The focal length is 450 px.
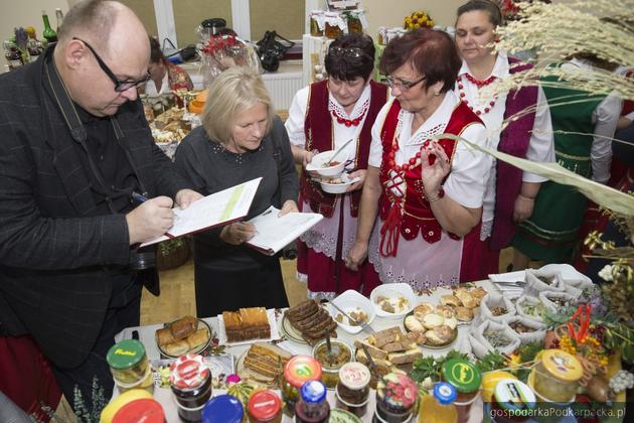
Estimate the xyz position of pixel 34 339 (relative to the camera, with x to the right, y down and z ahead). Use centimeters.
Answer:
(-110, 50, 176)

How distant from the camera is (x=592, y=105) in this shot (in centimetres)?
230

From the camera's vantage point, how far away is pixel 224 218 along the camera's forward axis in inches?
56.6

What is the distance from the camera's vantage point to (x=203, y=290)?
7.20ft

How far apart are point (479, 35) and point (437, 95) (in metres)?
0.65

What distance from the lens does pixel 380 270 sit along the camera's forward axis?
2.31 meters

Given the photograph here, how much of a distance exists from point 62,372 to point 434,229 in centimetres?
160

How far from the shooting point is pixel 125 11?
1318 millimetres

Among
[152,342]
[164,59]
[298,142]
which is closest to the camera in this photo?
[152,342]

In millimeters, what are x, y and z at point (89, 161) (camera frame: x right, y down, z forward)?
(-724, -158, 1436)

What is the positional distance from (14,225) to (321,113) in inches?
58.6

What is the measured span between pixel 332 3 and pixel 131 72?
3509mm

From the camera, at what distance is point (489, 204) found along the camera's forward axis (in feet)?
7.85

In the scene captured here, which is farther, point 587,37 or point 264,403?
point 264,403

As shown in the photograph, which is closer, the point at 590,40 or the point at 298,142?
the point at 590,40

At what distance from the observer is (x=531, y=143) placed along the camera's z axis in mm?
2256

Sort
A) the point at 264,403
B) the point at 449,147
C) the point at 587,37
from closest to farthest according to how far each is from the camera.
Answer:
the point at 587,37 → the point at 264,403 → the point at 449,147

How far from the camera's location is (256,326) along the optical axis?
1.50 metres

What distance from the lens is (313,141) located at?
242cm

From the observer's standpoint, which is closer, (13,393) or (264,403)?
(264,403)

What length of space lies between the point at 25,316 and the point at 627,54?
73.4 inches

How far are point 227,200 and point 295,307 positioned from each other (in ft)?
1.46

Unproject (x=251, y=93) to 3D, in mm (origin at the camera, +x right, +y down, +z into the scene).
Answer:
(-271, -486, 1855)
